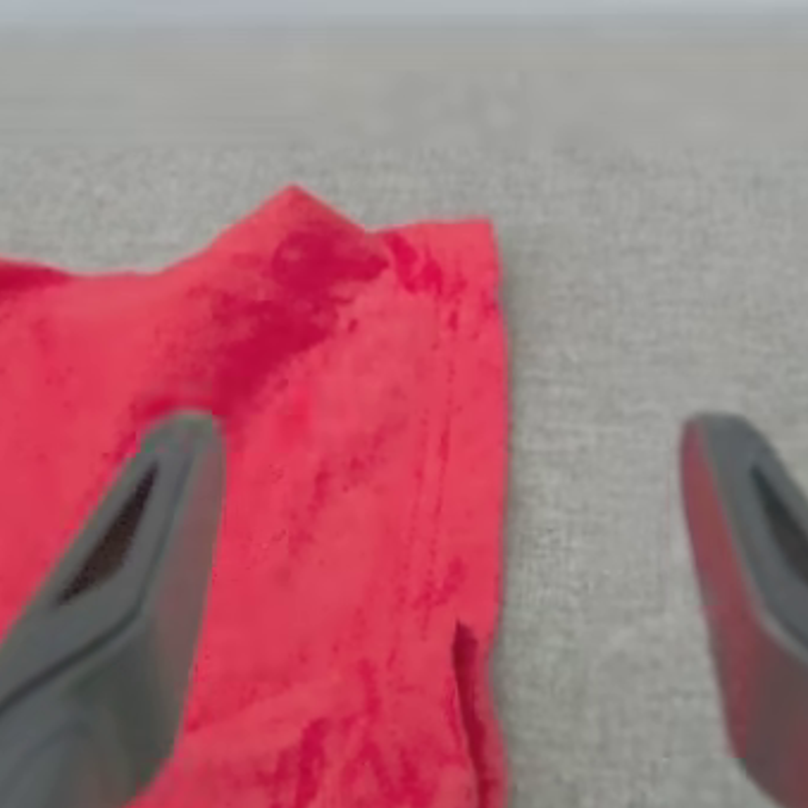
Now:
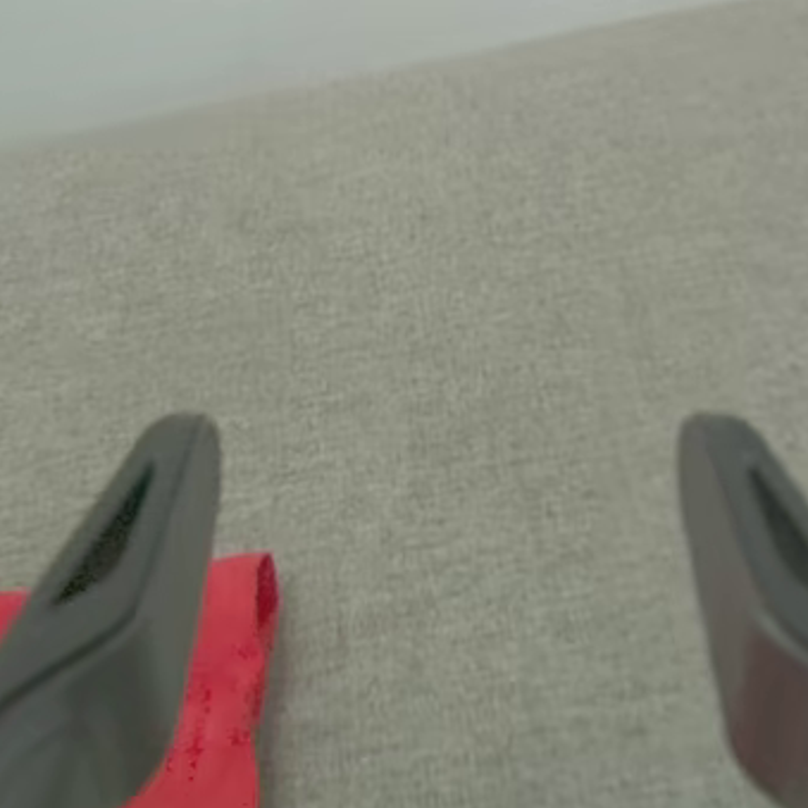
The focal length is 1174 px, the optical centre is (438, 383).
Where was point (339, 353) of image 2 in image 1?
[669, 306]
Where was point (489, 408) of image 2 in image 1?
out of view
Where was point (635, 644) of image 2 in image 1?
out of view
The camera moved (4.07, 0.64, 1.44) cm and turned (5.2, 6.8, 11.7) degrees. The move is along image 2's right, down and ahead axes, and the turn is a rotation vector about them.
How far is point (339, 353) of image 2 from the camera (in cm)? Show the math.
Match in image 1: (669, 306)
Lens distortion: small
Without the rotation = (669, 306) rotated by (-5.2, -6.8, -11.7) degrees = (518, 382)
Shift in x = 518 - 339 = 179 px
Pixels from centre = 518 - 438 = 80 px
Depth = (focal length × move right - pixels from centre × move ahead) / shift = (1174 × 4.07 - 80 × 1.44) / 179 = (4778.18 - 115.2) / 179 = 4662.98 / 179 = 26.1 cm
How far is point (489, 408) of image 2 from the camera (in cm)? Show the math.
Match in image 1: out of view, so can't triangulate
Depth ≈ 23.8 cm
